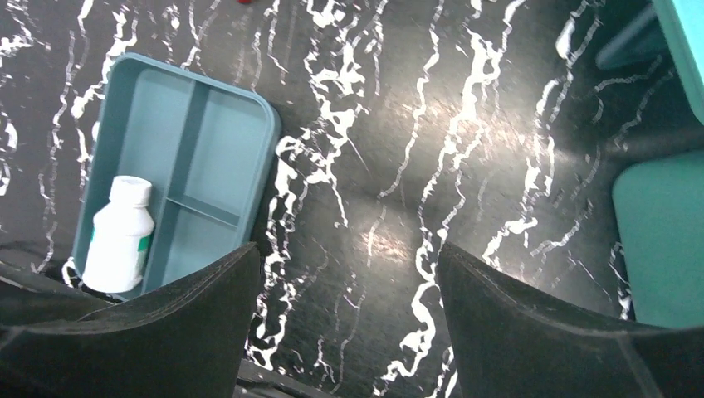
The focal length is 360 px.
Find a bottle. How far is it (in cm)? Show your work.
Location: (123, 223)
Opposite edges: (106, 292), (135, 177)
Apparent size = sqrt((135 - 106)^2 + (292 - 177)^2) = 119 px
Real size ≈ 10.7 cm
Depth = focal length * real size / apparent size = 360 * 10.7 / 119 = 32.4 cm
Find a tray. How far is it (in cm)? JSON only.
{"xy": [189, 130], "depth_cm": 31.7}
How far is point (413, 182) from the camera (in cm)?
29.0
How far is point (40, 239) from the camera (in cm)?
37.3
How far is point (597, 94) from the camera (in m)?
0.257
